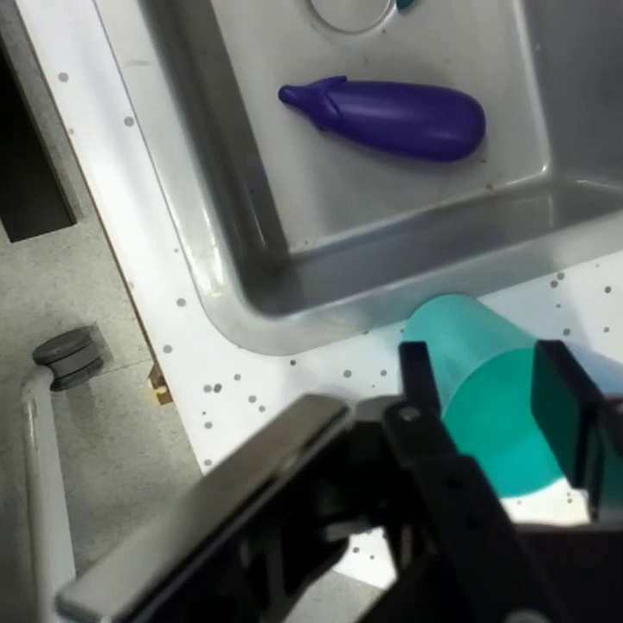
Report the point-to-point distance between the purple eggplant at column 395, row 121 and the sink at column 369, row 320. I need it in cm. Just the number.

8.5

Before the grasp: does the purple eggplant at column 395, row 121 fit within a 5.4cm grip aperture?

yes

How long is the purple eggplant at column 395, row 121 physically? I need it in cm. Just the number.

8.4

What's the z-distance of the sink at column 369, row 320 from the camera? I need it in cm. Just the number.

22.2

